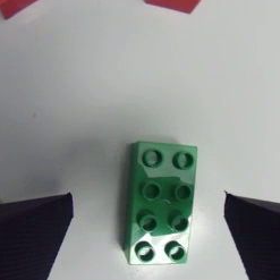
**Question:** what depth is the dark green brick at (160,203) at
No need to be exact. Don't use digits.
**Answer:** Five inches.

